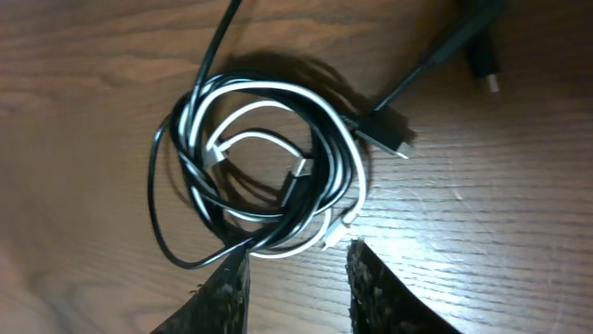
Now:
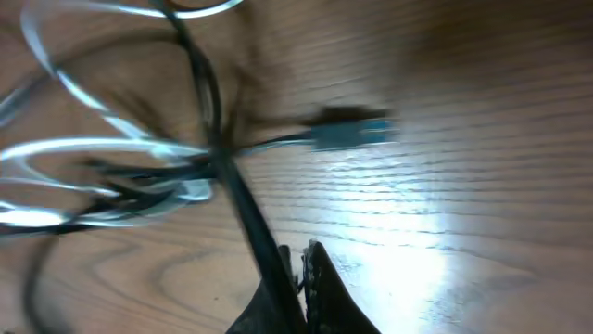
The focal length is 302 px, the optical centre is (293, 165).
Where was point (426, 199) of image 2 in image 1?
[550, 320]
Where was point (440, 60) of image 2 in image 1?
[588, 182]
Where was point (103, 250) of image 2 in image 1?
[151, 303]
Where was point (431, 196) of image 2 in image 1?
[557, 317]
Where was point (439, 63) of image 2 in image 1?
[586, 184]
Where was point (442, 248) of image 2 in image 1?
out of view
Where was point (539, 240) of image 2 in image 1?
out of view
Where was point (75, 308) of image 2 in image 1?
out of view
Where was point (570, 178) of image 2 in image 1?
out of view
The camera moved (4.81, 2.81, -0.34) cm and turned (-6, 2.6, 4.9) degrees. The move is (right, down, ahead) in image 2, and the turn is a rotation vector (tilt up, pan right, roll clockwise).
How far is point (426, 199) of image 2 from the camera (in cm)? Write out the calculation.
In image 1: (550, 320)
Lens distortion: small
With the camera's turn undone = (550, 320) rotated by (6, -2.6, -4.9) degrees = (527, 257)
Parallax in x = 527 − 426 = 101 px
Pixels from centre = 527 − 293 = 234 px
Depth = (focal length × move right − pixels from centre × move ahead) / parallax = (302 × 4.81 − 234 × (-0.34)) / 101 = (1452.62 − (-79.56)) / 101 = 1532.18 / 101 = 15.2 cm
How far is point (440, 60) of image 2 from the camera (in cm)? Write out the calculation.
In image 1: (588, 182)
Lens distortion: small
With the camera's turn undone = (588, 182) rotated by (6, -2.6, -4.9) degrees = (562, 127)
Parallax in x = 562 − 440 = 122 px
Pixels from centre = 562 − 293 = 269 px
Depth = (focal length × move right − pixels from centre × move ahead) / parallax = (302 × 4.81 − 269 × (-0.34)) / 122 = (1452.62 − (-91.46)) / 122 = 1544.08 / 122 = 12.7 cm
